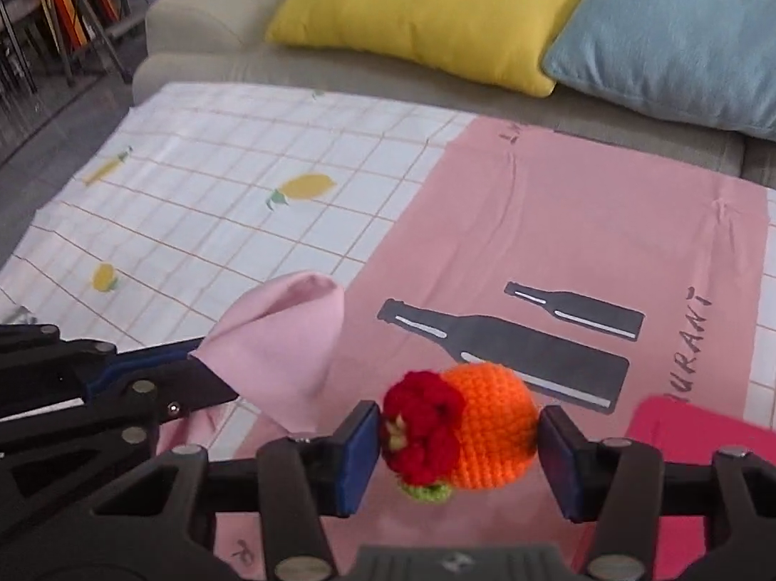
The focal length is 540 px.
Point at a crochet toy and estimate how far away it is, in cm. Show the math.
Position in the image: (463, 426)
Edges: (451, 370), (468, 489)
Apparent size = √((468 - 451)² + (489 - 370)²) = 120 px
Actual size ≈ 3.2 cm
Depth = focal length · actual size / apparent size = 540 · 3.2 / 120 = 14.4 cm
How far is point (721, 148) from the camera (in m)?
0.49
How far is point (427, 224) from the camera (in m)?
0.43
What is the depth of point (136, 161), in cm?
56.1
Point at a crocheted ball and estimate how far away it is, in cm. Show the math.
Position in the image: (499, 416)
Edges: (488, 363), (496, 487)
Apparent size = √((496 - 488)² + (487 - 363)²) = 124 px
Actual size ≈ 3.3 cm
Depth = focal length · actual size / apparent size = 540 · 3.3 / 124 = 14.4 cm
